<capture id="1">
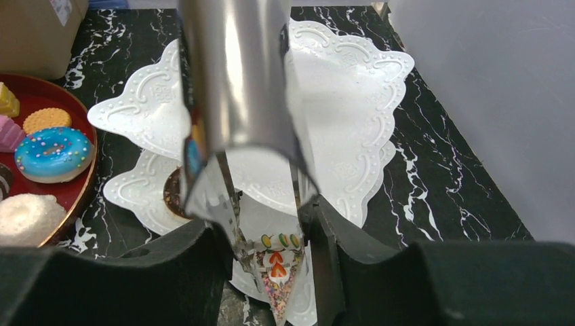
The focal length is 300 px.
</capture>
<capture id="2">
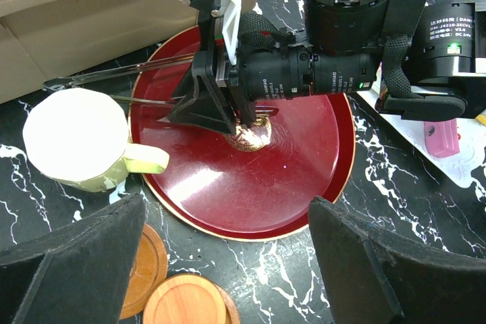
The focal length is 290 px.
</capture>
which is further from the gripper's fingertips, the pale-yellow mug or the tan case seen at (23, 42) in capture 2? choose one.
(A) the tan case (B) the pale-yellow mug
A
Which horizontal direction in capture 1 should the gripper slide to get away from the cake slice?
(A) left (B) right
B
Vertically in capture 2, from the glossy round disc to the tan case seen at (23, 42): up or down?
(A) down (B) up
B
